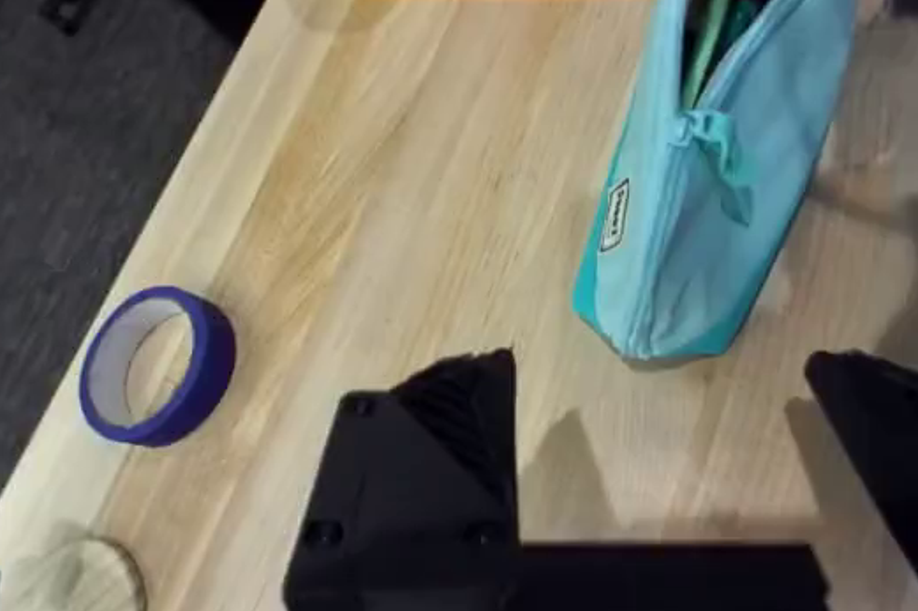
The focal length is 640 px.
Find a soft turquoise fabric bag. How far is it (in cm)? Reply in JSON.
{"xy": [709, 189], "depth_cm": 23.9}
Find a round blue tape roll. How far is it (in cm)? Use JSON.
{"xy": [154, 365], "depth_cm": 41.2}
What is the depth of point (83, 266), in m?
1.818
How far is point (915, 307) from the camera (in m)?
0.275
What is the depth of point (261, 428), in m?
0.368
